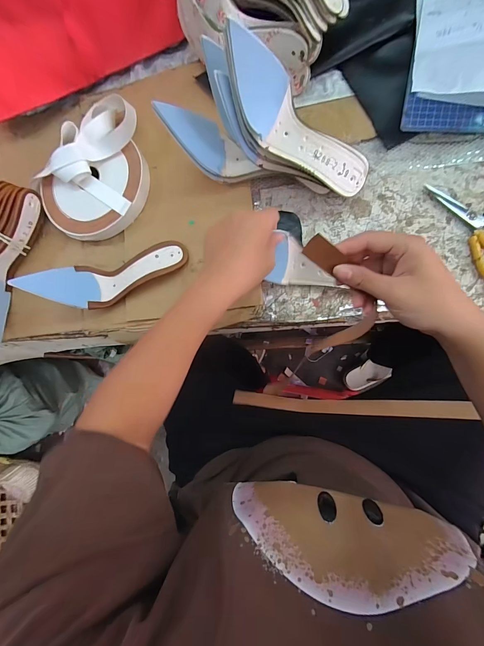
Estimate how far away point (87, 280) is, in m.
0.402
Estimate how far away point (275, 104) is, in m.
0.344
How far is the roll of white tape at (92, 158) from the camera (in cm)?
46.7
